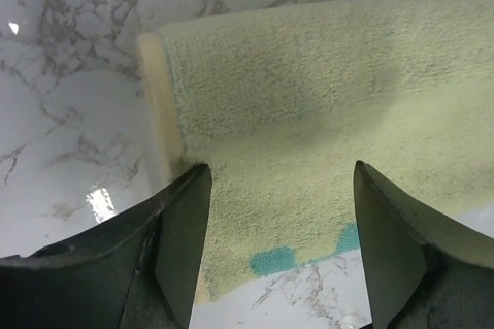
distance from fingertips to the towel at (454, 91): 3.4 inches
